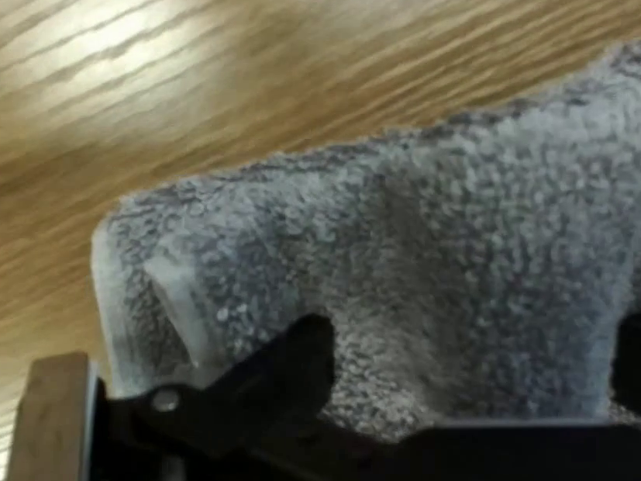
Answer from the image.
Please identify which of the spot at (12, 226) and the spot at (610, 441) is nearest the camera.
Of the spot at (12, 226) and the spot at (610, 441), nearest the camera position is the spot at (610, 441).
As seen in the photo, which lies farther from the camera: the spot at (73, 407) or the spot at (65, 180)?
Of the pair the spot at (73, 407) and the spot at (65, 180), the one farther out is the spot at (65, 180).
what depth is the spot at (273, 122) at
The distance between the lens and the spot at (273, 122) is 0.150 meters.
how far the spot at (553, 437) from the spot at (610, 441)
The spot at (610, 441) lies at a distance from the spot at (553, 437) of about 0.009 meters.
what is distance of the spot at (616, 261) to the camera
From the lens, the spot at (616, 261) is about 0.128 meters away.
How far is the spot at (553, 437) from where the picture was taken?
In this image, the depth of the spot at (553, 437) is roughly 0.091 meters.
Length of the straight line joining the spot at (616, 261) and the spot at (65, 180)?
The straight-line distance between the spot at (616, 261) and the spot at (65, 180) is 0.141 meters.
